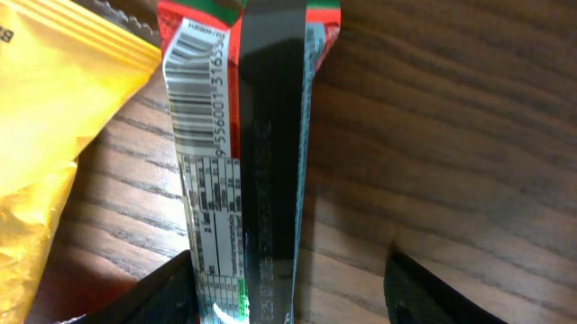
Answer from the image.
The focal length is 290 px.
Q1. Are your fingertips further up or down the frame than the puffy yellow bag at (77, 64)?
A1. down

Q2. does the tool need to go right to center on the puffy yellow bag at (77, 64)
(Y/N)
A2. N

